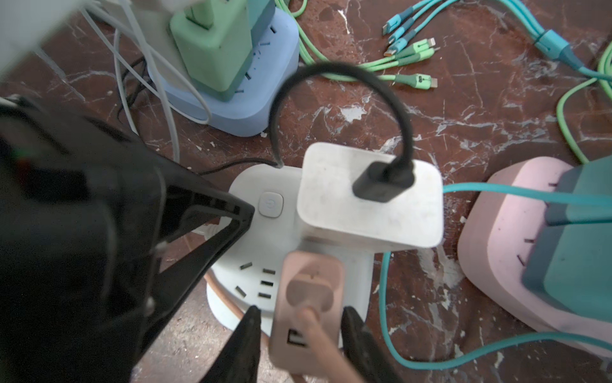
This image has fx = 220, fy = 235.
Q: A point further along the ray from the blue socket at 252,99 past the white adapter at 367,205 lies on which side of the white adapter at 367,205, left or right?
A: right
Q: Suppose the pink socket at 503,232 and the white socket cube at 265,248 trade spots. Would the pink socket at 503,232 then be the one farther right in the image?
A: no
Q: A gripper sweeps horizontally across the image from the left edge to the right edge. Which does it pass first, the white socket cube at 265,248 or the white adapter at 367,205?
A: the white socket cube
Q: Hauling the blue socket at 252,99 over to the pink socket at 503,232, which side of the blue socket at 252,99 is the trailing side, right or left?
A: left
